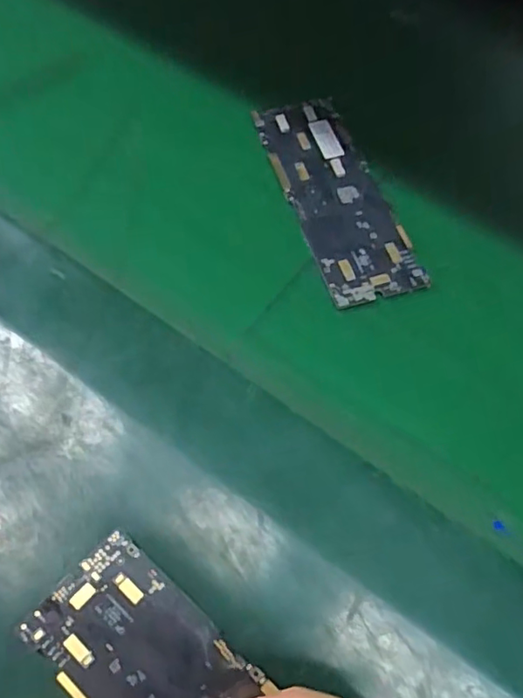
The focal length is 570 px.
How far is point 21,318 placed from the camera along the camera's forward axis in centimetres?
23.6

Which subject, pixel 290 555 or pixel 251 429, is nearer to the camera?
pixel 290 555

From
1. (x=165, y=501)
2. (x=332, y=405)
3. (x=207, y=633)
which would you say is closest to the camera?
(x=207, y=633)

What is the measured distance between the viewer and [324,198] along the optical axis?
276 mm

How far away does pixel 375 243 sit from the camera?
266 millimetres

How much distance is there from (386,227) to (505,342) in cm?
7.5

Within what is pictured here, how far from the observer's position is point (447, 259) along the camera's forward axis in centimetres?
26.5

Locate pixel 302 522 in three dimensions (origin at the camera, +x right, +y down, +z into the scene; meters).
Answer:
(0.015, 0.061, 0.196)

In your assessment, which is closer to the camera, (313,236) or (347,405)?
(347,405)

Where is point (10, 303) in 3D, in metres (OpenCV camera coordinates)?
(-0.105, -0.019, 0.239)

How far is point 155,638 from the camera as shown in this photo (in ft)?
0.574

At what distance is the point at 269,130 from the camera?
0.986 ft

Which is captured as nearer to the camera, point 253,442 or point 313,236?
point 253,442

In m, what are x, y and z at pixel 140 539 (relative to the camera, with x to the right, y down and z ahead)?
(-0.042, 0.066, 0.190)

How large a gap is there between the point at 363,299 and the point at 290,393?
0.189 feet

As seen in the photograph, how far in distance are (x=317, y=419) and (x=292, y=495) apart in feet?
0.108

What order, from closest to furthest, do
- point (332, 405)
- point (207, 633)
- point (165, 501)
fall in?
point (207, 633) < point (165, 501) < point (332, 405)

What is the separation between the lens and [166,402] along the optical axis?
0.216 meters

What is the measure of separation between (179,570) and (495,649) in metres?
0.107

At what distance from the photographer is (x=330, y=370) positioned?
0.234m

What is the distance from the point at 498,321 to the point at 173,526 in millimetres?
163

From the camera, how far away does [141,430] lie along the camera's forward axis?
0.692 ft

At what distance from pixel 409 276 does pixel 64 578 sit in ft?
0.610
